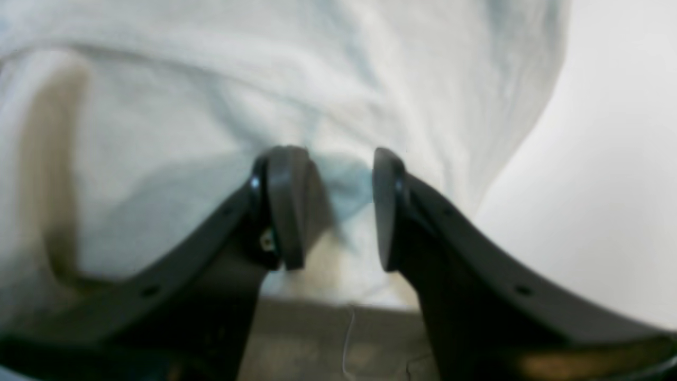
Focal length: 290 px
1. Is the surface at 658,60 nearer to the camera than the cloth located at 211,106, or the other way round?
cloth located at 211,106
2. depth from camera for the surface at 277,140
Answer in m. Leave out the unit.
0.106
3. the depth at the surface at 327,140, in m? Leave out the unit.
0.109
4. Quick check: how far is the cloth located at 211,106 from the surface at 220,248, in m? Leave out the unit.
0.057
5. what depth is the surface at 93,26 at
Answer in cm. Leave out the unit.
9.6
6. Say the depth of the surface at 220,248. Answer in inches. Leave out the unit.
2.7
